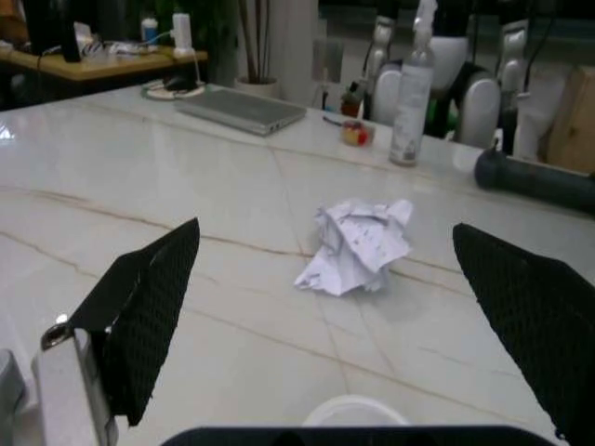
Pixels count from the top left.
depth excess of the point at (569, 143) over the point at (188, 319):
48 inches.
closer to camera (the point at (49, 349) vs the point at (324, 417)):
The point at (49, 349).
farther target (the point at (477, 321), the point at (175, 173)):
The point at (175, 173).
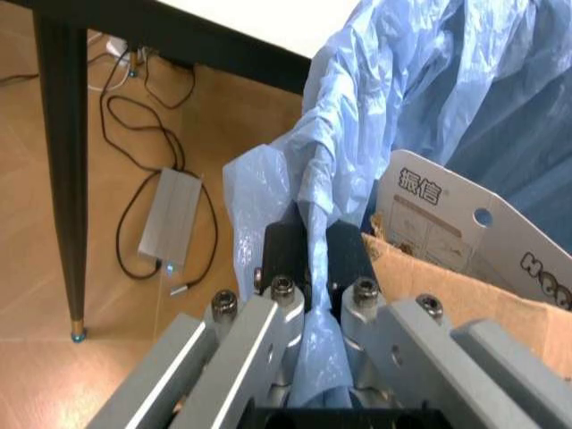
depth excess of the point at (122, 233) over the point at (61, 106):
21 inches.
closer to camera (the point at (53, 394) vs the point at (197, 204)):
The point at (53, 394).
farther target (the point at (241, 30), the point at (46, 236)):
The point at (46, 236).
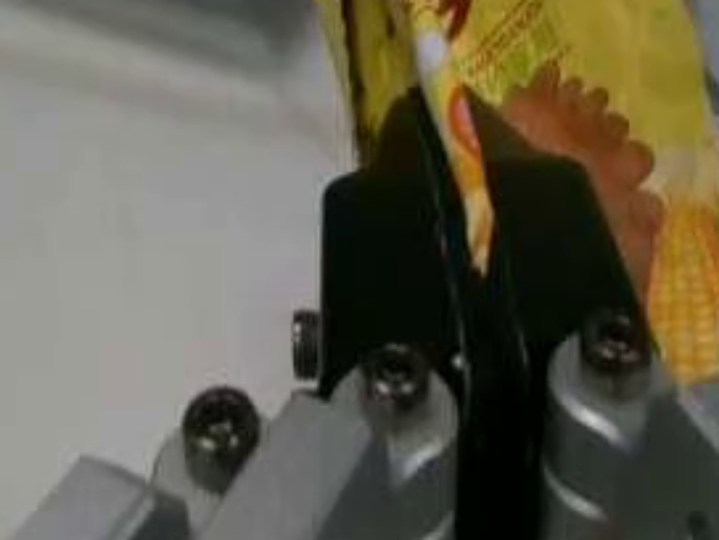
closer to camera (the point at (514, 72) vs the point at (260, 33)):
The point at (514, 72).
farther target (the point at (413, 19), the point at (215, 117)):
The point at (215, 117).
